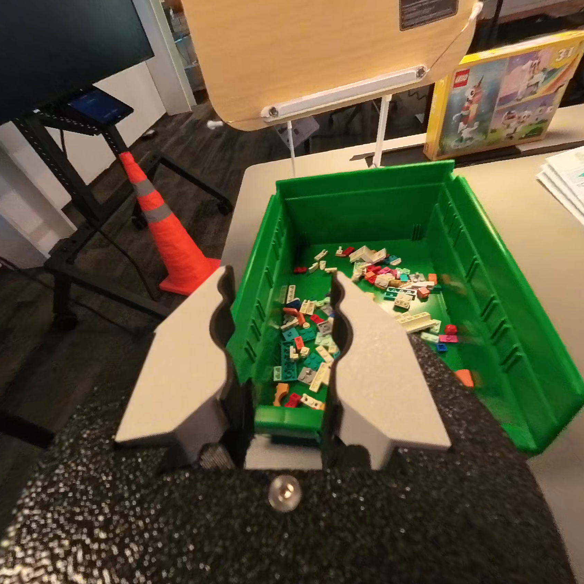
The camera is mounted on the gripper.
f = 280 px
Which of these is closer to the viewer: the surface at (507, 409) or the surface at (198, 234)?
surface at (507, 409)
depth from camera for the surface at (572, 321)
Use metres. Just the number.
0.28
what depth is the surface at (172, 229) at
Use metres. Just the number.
1.36
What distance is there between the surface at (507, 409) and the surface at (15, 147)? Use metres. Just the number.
3.21
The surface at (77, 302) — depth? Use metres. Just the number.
1.63
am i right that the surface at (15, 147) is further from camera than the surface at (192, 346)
yes
